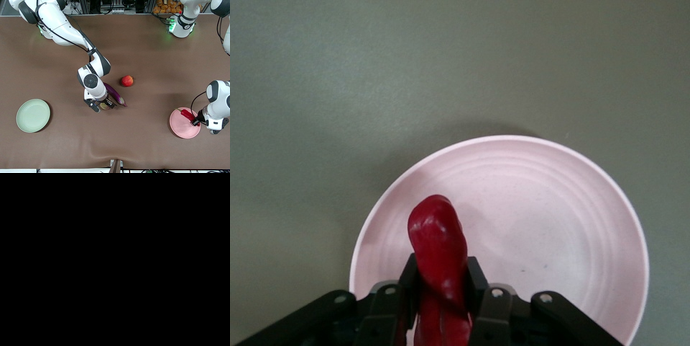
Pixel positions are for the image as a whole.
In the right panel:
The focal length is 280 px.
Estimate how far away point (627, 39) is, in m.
0.201
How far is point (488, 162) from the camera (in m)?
0.193
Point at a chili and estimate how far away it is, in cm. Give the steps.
Location: (439, 252)
Endpoints: (419, 271), (466, 269)
Size in pixels = sqrt((466 - 419)^2 + (271 - 269)^2) = 47 px
Physical size: about 2.3 cm
Distance = focal length * physical size / size in pixels = 280 * 2.3 / 47 = 13.7 cm
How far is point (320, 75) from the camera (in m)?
0.187
